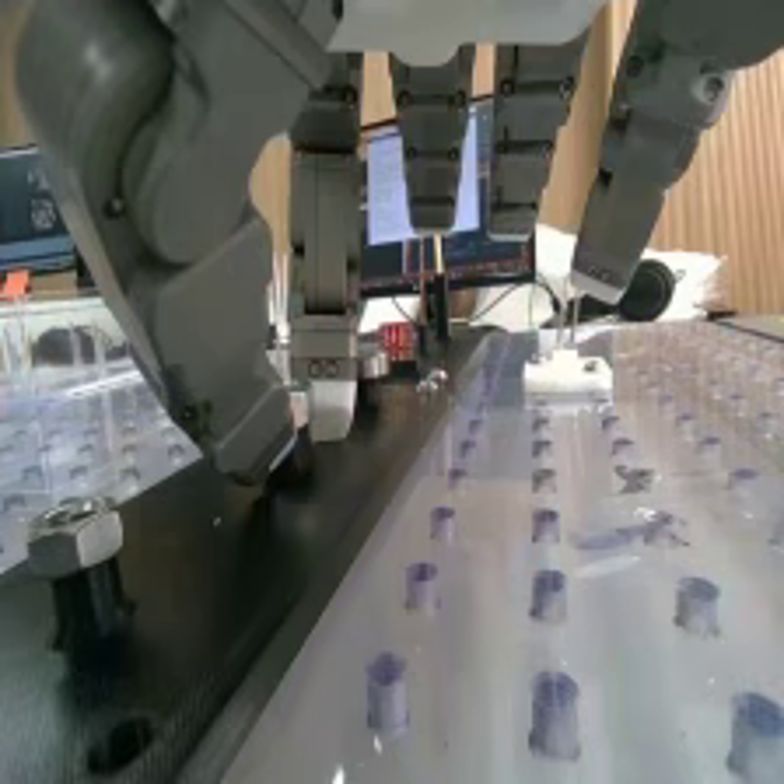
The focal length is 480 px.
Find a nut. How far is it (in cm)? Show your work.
Location: (78, 533)
Edges: (75, 502), (75, 572)
Apparent size = 572 - 502 = 70 px
Actual size ≈ 1.1 cm
Distance = focal length · actual size / apparent size = 480 · 1.1 / 70 = 7.5 cm
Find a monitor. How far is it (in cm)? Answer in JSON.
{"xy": [393, 257], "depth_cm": 115.7}
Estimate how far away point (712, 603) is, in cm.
7.9
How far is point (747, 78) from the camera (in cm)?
219.4
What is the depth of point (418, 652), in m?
0.078
